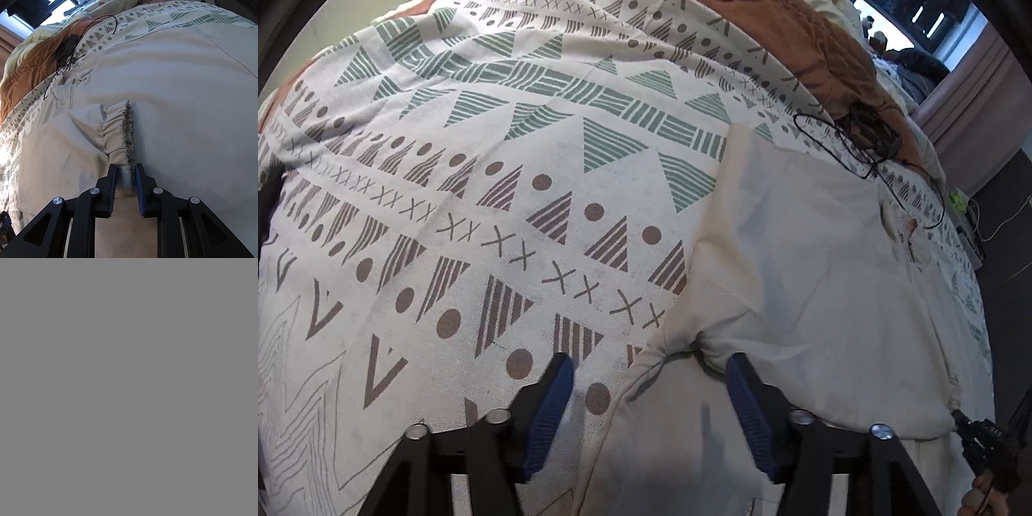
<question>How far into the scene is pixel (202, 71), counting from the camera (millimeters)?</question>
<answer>124 millimetres</answer>
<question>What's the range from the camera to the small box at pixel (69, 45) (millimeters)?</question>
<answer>370 millimetres</answer>
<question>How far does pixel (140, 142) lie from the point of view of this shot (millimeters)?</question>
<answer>127 millimetres</answer>
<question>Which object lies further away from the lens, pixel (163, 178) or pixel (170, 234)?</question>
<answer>pixel (163, 178)</answer>
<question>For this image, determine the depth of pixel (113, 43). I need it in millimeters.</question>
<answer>286 millimetres</answer>
